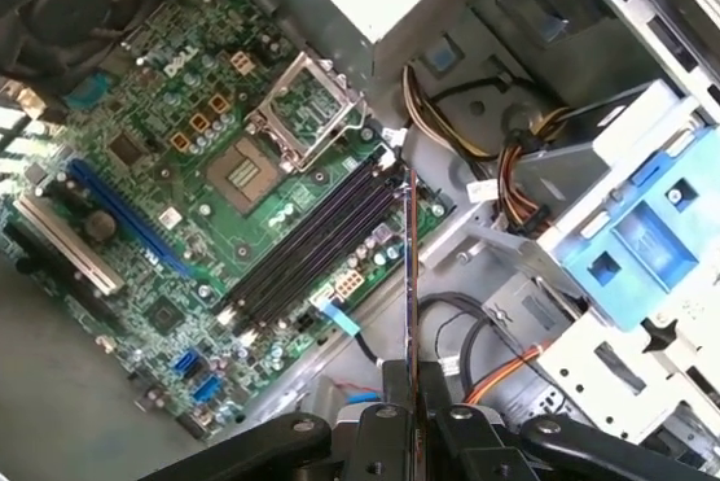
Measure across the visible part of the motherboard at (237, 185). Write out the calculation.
Actual span ≈ 24.9 cm
Opposite edges: (87, 329), (344, 83)
Apparent span = √((344 - 87)² + (329 - 83)²) = 356 px
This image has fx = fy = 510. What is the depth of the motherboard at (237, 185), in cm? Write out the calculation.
Distance = focal length · actual span / apparent span = 510 · 24.9 / 356 = 35.7 cm
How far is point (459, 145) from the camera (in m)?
0.355
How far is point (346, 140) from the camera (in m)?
0.346
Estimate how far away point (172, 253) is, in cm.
35.5
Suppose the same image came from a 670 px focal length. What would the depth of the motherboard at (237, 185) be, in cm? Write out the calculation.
Distance = focal length · actual span / apparent span = 670 · 24.9 / 356 = 46.9 cm
